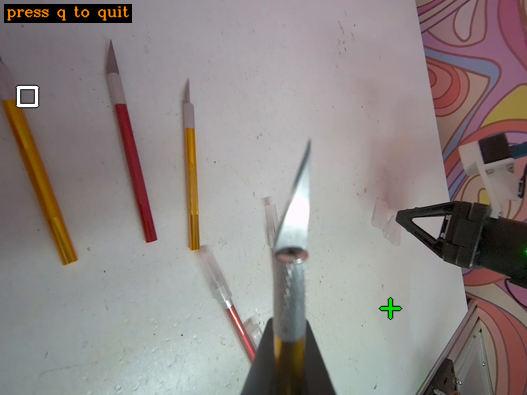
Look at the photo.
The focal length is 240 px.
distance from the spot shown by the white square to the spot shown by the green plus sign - 17.1 in.
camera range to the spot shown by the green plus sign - 13.5 in.
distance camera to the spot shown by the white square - 6.2 in.
